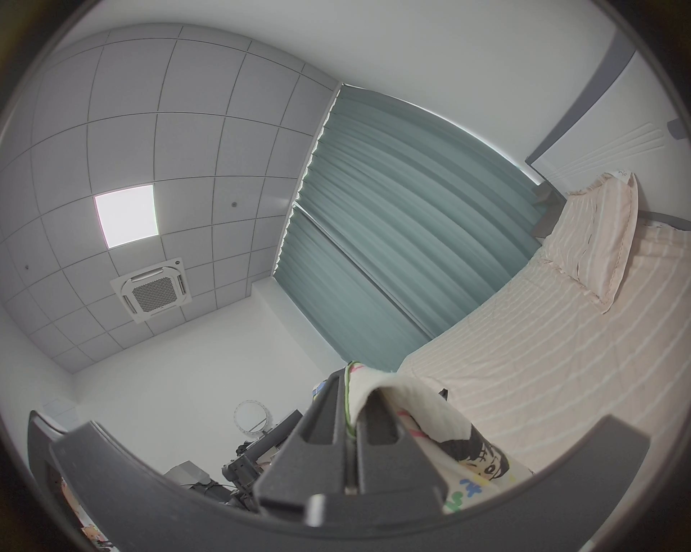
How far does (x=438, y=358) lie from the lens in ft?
3.78

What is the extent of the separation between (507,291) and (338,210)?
187.0cm

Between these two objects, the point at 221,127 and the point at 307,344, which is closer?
the point at 221,127

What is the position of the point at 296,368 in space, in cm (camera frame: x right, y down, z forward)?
(-80.6, 154.8, 285.0)

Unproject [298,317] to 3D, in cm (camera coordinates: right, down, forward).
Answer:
(-81.4, 72.3, 318.0)

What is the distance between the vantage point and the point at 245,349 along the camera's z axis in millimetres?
2716

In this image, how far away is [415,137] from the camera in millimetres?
1392

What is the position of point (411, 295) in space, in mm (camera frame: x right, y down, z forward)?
(708, 208, 1909)

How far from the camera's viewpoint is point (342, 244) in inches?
88.80

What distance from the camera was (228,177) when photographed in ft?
5.27

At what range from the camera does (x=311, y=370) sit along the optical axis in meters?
2.81

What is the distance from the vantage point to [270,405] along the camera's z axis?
230.6cm

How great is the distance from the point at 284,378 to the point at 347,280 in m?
1.89

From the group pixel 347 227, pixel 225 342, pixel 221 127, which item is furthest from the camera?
pixel 225 342

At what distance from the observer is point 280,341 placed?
3.05m

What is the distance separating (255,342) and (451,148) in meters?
3.67

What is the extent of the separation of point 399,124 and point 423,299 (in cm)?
177.0

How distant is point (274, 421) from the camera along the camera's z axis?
7.100 ft

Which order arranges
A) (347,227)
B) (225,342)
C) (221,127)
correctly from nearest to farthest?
(221,127), (347,227), (225,342)

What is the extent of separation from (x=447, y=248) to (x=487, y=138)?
3.201 ft

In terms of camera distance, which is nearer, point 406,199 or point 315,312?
point 406,199

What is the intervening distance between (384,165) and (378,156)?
12.5cm
